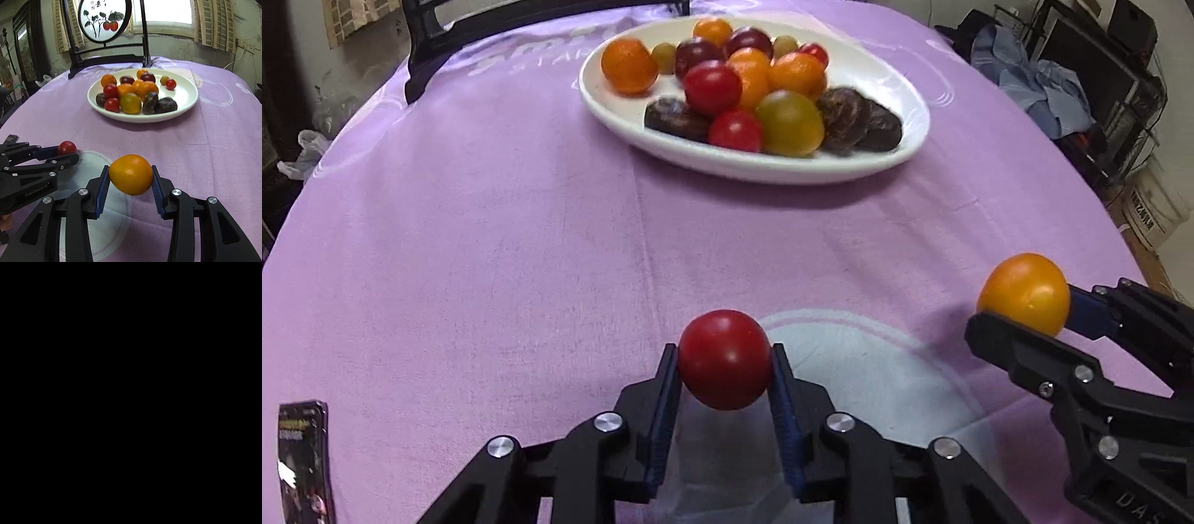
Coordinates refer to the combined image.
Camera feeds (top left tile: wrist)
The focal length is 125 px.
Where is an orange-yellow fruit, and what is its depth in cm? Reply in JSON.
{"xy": [130, 174], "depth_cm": 9.5}
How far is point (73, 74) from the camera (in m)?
0.48
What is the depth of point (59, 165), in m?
0.13
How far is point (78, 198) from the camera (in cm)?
6.7
